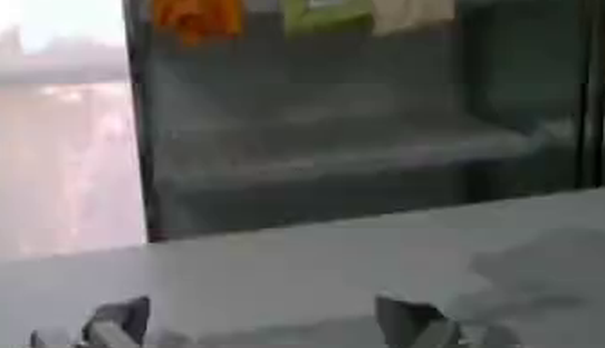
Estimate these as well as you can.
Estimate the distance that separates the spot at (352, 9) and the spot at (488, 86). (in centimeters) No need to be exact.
58 cm
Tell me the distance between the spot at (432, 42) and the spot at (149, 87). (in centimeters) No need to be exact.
80 cm
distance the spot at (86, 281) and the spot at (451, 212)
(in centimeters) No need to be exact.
47 cm
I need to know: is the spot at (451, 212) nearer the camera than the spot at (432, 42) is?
yes
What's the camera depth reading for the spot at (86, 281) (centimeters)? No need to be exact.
63 cm
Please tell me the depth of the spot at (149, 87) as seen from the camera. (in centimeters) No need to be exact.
156 cm
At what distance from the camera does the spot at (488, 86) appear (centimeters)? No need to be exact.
168 cm
